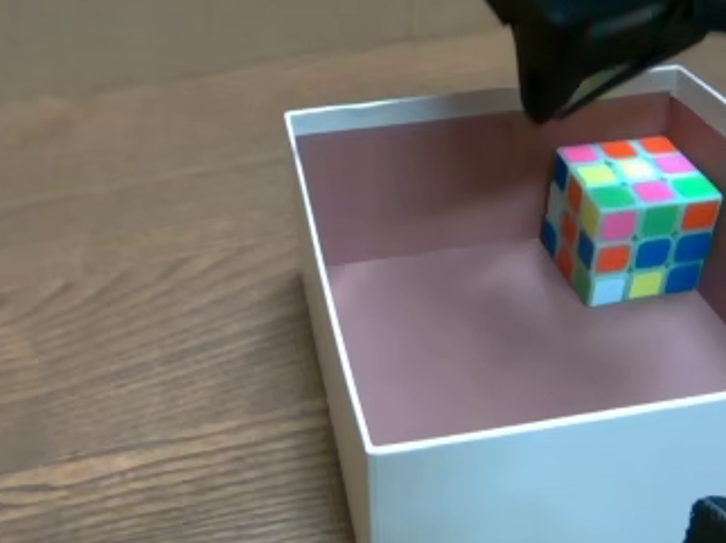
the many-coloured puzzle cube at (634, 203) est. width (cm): 8.3
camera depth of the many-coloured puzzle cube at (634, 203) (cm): 31.6
